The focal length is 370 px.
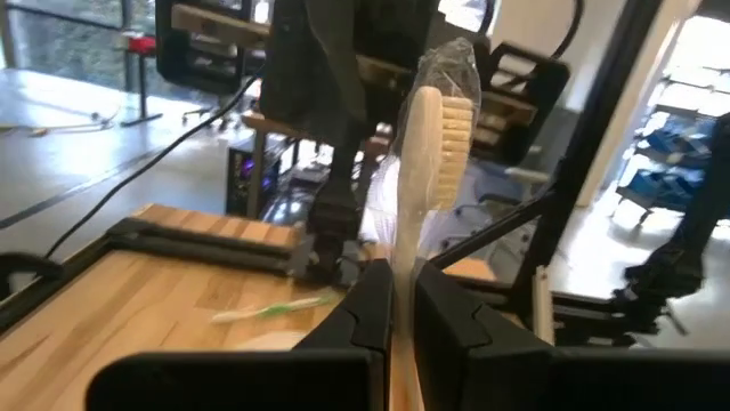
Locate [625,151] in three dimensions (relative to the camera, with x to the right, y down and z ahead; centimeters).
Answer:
(268.3, -59.9, 379.4)

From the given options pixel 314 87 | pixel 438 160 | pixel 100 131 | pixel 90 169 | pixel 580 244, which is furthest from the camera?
pixel 100 131

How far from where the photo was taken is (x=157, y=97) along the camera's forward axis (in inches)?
167.91

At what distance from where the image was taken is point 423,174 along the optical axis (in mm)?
97

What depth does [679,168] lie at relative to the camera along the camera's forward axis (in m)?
3.53

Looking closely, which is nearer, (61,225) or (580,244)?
(61,225)

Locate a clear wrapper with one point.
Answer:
(434,126)

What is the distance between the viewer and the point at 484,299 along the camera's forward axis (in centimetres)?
67.2

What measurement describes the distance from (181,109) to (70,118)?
1.10 meters

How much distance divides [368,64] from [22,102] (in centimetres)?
494.9

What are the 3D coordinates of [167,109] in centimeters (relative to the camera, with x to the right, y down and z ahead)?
(-234.6, -117.0, 429.4)

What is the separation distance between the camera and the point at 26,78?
4.13 meters

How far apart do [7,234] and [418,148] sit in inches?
103.44

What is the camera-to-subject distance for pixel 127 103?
413.4 cm

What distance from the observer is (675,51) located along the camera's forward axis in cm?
349.8

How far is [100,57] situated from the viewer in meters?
4.09

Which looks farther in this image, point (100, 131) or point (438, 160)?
point (100, 131)

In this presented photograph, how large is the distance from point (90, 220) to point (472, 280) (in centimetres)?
226.3
